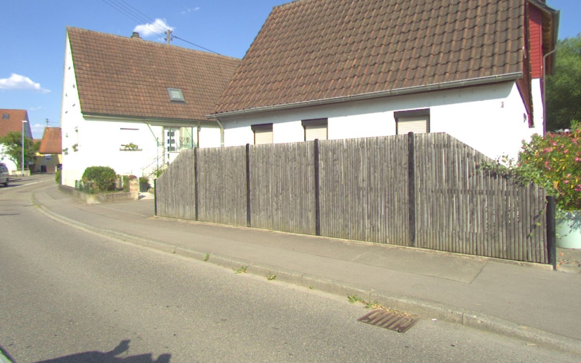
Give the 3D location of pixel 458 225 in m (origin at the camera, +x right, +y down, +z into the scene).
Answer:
(2.55, 0.64, 5.73)

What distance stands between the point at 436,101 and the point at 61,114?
26660mm

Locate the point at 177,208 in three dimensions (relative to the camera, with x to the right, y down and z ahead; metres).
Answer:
(-3.03, 0.69, 10.17)

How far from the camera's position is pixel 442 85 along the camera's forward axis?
7201mm

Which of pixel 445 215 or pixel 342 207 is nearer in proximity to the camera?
pixel 445 215

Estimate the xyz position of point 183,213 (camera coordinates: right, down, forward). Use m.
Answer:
(-2.81, 0.81, 10.00)

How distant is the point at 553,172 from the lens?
640 centimetres

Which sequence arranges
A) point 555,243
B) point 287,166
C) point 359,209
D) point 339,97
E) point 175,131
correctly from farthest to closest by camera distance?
point 175,131 → point 339,97 → point 287,166 → point 359,209 → point 555,243

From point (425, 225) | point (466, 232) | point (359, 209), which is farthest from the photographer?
point (359, 209)

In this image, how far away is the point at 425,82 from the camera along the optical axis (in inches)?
295

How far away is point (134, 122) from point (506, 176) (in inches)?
794

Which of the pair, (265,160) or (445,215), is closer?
(445,215)

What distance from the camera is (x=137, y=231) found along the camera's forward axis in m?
10.0

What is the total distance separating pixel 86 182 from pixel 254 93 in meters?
13.9

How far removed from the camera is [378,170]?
649 cm

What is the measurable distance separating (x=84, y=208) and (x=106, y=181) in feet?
4.61

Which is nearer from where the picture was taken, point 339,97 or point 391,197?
point 391,197

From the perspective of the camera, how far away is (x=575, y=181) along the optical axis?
6730mm

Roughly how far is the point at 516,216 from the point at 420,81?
3459mm

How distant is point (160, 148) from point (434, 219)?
19471mm

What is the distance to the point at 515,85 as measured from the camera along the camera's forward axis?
667 cm

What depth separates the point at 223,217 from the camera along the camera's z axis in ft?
29.5

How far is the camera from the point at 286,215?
25.6 feet
